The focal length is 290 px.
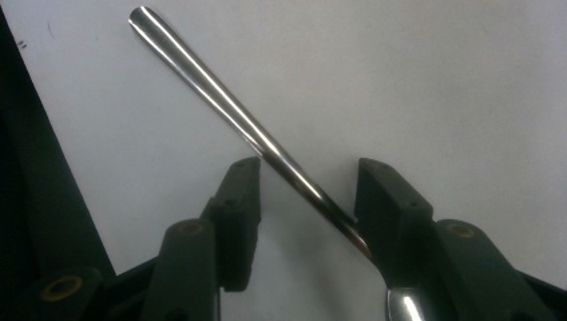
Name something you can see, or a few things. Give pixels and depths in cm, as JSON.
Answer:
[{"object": "metal spoon", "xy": [221, 100], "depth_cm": 10.5}]

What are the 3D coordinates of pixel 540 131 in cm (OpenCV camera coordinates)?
(9.6, -1.1, 10.7)

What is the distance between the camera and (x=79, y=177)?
0.11m

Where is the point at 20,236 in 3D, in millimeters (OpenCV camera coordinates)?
(-104, 29, 114)

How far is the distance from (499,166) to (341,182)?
6.0 cm

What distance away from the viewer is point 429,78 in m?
0.10

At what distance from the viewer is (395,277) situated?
0.236 ft

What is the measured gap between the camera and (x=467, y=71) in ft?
0.34

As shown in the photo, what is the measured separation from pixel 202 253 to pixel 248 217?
0.055 ft

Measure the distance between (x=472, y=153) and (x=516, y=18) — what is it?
5.0cm

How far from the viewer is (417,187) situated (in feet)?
0.36

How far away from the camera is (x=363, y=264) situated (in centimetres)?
11.1

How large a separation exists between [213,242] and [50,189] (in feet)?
0.30

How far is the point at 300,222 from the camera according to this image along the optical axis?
0.11 metres

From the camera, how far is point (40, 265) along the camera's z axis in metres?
0.11
